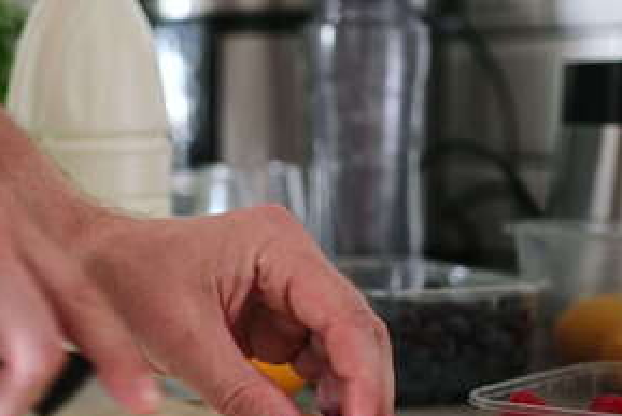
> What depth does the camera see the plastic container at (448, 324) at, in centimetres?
About 112.4 cm
